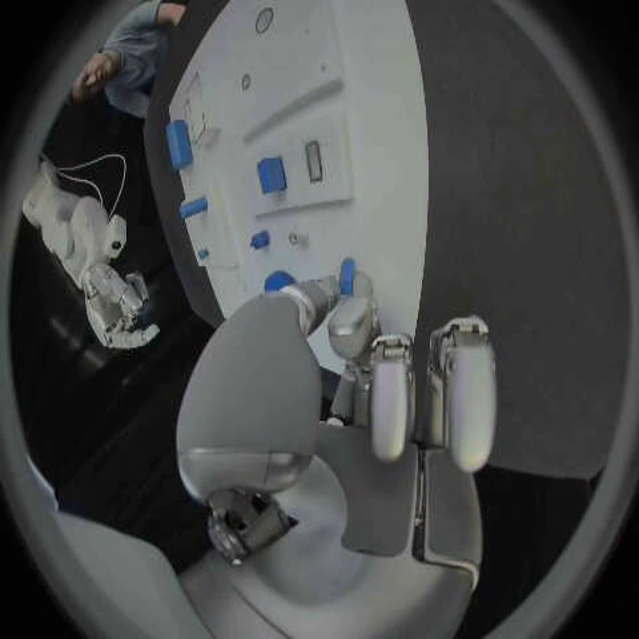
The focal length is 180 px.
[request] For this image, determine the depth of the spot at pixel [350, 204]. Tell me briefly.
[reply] It's 4.9 inches away.
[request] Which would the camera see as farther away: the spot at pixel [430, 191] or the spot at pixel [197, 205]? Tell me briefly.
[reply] The spot at pixel [197, 205] is deeper.
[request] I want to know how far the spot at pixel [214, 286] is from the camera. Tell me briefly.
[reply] It's roughly 13.2 inches from the lens.
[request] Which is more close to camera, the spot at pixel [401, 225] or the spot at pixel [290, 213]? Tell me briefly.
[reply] The spot at pixel [401, 225] is closer.
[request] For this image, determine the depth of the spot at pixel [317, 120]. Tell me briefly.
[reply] It's roughly 4.0 inches from the lens.
